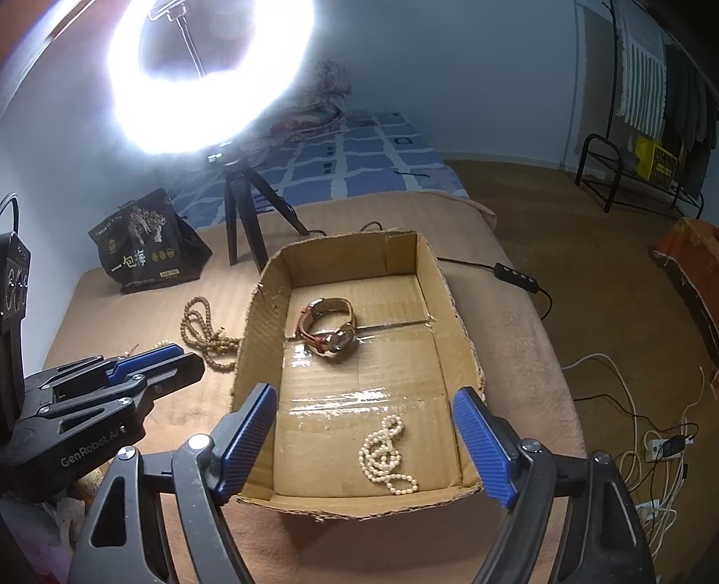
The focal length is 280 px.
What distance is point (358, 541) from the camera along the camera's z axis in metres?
0.162

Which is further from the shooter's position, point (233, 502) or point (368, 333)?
point (368, 333)

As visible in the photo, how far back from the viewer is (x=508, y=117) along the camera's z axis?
1164 mm

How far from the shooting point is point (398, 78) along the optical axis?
1055mm

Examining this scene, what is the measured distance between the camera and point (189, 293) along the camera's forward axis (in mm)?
374

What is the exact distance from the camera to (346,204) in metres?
0.468

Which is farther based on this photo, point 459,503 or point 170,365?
point 459,503

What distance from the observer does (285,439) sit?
218mm

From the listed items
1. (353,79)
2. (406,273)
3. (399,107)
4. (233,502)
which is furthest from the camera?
(399,107)

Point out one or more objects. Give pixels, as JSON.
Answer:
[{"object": "pearl strand", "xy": [388, 451]}]

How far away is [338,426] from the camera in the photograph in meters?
0.223

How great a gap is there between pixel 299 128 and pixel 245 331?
37.47 inches

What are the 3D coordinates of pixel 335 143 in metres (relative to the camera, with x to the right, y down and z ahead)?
(-0.088, -0.562, 0.796)

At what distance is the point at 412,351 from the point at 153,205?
41.9 centimetres

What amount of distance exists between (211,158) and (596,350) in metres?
0.934

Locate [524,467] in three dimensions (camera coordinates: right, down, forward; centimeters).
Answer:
(5.1, 4.9, 6.6)

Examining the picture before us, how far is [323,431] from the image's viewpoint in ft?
0.723

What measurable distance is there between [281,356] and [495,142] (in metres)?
1.740
